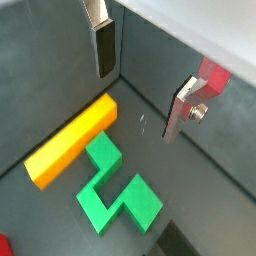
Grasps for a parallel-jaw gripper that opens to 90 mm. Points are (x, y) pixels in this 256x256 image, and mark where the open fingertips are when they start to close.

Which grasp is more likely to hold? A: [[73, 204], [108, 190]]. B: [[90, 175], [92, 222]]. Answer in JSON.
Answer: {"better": "A", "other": "too_narrow"}

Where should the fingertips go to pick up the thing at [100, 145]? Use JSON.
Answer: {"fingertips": [[83, 225], [106, 198]]}

